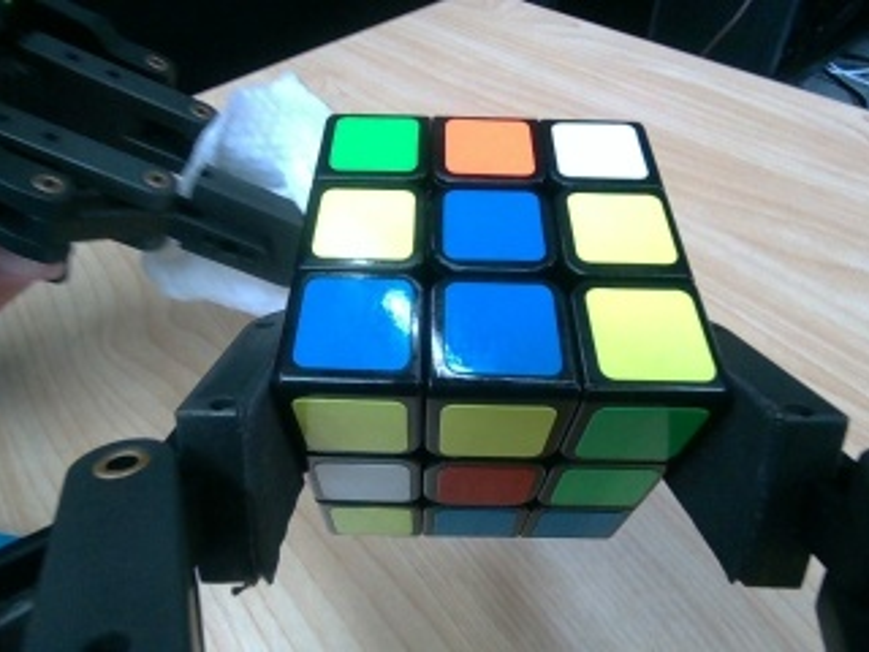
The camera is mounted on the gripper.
Input: Which of the white wipe or the small multicoloured cube at (498, 381) would a ball rolled straight from the camera at constant speed hit first, if aimed at each in turn?
Output: the small multicoloured cube
Input: To shrink the gap between the white wipe and the small multicoloured cube at (498, 381), which way in the picture should the white wipe be slid, right or left?
Output: right
Input: If I poke the white wipe on its left side, will it slide toward the centre of the photo?
Output: yes
Input: At a constant speed, which of the white wipe or the small multicoloured cube at (498, 381) would the camera reach later if heading straight for it?
Output: the white wipe
Input: Suppose the photo is turned upside down. Does the small multicoloured cube at (498, 381) end up nearer the top than the white wipe?
Output: yes
